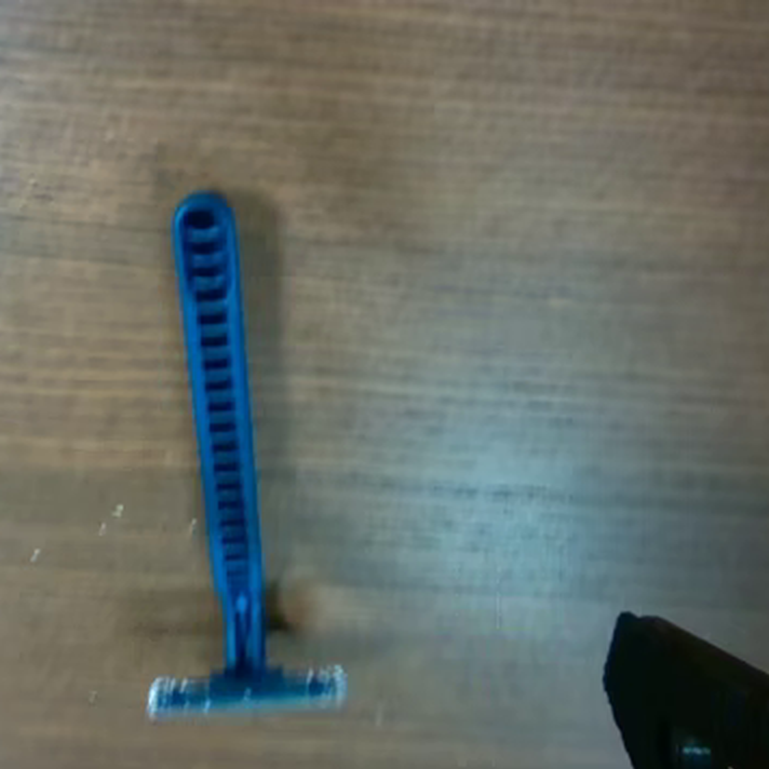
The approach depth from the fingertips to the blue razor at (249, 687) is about 4.0 centimeters.
